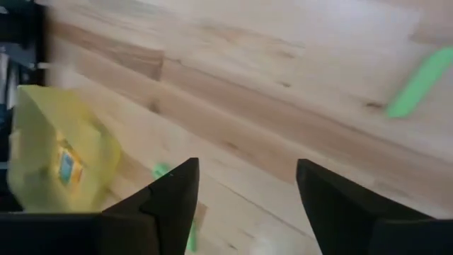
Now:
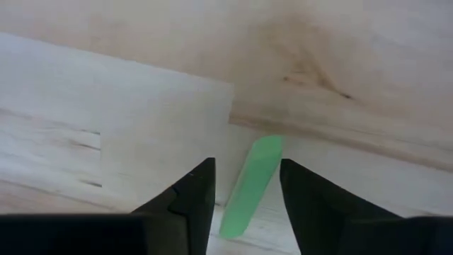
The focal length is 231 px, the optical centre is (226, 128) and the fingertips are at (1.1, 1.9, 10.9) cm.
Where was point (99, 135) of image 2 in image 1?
[304, 49]
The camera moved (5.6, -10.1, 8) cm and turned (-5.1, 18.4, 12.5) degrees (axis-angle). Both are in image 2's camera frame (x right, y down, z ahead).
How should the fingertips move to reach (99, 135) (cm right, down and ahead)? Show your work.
Same point in image 1: (304, 49)
Lens distortion: small
Corrected for the turn = (304, 49) rotated by (5.1, -18.4, -12.5) degrees = (208, 22)
Disparity in y = 22 - 135 = -113 px
Pixels from centre = 22 - 128 = -106 px
Depth = (focal length · move down - pixels from centre · move ahead) / disparity = (231 · (-10.1) - (-106) · 8) / (-113) = (-2333.1 - (-848)) / (-113) = -1485.1 / (-113) = 13.1 cm
Right of the camera = (x - centre x) · depth / focal length = (99 - 226) · 13.1 / 231 = -7.2 cm
Down from the camera = (y - centre y) · depth / focal length = (135 - 128) · 13.1 / 231 = 0.4 cm
Offset = (right, down, depth) - fingertips = (-7.2, 0.4, 13.1) - (1.1, 1.9, 10.9) = (-8.3, -1.5, 2.2) cm
Would the fingertips close on that exact spot? no
